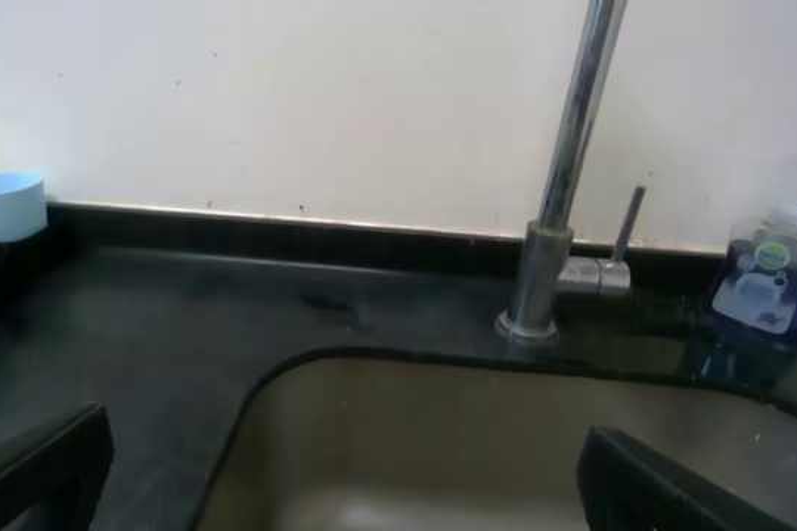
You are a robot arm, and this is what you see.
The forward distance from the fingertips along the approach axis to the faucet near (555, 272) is 0.28 m.
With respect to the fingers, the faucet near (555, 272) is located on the right.
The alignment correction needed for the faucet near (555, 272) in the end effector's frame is 0.17 m right and 0.11 m down.
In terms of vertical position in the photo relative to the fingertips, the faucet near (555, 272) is further up.
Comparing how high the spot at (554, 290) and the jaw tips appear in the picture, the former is higher.
